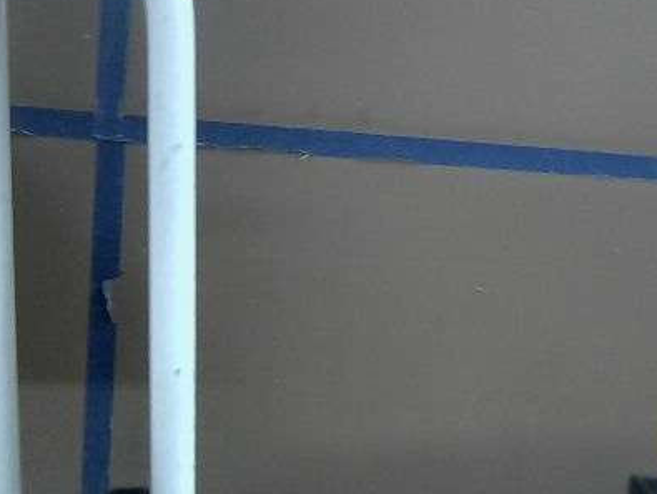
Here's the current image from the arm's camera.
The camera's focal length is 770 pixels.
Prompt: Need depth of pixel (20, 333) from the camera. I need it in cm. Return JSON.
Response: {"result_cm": 27.6}

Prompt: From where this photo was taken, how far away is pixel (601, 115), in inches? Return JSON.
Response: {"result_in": 11.7}

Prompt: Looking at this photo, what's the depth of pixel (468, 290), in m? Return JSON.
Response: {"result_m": 0.300}

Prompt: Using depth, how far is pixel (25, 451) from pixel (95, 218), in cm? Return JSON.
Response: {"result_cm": 8.9}

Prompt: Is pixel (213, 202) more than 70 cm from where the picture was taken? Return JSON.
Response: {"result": false}

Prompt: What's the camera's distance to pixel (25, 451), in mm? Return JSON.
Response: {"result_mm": 283}

